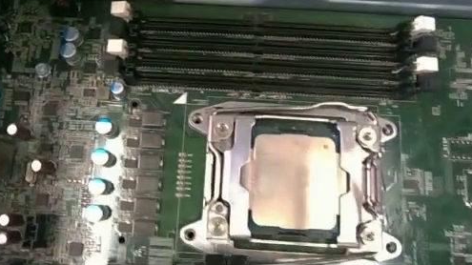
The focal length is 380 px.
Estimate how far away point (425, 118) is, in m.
0.19
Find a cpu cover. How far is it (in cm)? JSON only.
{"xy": [223, 179], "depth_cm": 17.8}
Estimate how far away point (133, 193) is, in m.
0.18
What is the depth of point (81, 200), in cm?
18.2
